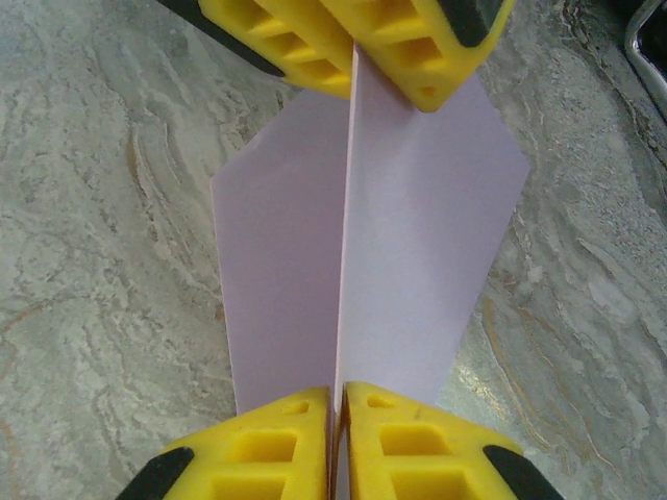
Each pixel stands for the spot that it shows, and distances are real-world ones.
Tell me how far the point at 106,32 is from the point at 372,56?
0.115m

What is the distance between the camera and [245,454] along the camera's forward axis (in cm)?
7.0

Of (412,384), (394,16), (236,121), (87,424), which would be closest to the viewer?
(394,16)

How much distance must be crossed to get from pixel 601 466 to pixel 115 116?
0.200m

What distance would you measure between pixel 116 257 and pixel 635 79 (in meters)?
0.292

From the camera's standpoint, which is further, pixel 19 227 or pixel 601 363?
pixel 601 363

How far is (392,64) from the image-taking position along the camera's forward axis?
8.4 centimetres

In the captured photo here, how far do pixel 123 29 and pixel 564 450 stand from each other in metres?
0.214

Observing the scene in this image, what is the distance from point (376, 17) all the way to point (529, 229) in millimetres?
126

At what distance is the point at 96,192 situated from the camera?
12.2 centimetres

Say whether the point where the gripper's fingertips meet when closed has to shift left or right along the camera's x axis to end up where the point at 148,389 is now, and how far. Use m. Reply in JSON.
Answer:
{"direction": "left", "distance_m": 0.050}

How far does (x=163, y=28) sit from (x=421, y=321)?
144mm

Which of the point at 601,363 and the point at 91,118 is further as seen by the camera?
the point at 601,363

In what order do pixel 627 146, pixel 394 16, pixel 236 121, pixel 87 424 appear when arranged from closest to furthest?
pixel 394 16, pixel 87 424, pixel 236 121, pixel 627 146

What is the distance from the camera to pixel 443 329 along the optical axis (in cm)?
13.5

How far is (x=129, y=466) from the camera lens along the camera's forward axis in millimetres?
99

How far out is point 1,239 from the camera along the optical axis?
0.110 m

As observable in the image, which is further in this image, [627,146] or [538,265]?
[627,146]

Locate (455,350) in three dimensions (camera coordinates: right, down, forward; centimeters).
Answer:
(4.1, 3.4, 13.6)

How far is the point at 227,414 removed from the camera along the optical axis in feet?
0.358

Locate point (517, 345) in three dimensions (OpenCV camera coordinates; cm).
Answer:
(6.5, 3.4, 14.4)

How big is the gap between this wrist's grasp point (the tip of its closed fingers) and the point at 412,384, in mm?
39

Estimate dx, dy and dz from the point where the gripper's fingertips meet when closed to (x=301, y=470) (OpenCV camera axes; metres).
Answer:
(-0.006, -0.004, -0.035)

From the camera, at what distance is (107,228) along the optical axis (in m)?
0.119

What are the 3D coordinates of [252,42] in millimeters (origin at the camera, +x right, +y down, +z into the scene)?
(-18, -47, 91)

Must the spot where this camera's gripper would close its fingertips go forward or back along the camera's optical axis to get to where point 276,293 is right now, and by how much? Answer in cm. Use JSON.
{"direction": "forward", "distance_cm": 3.1}

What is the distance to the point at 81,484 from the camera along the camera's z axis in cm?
9.5
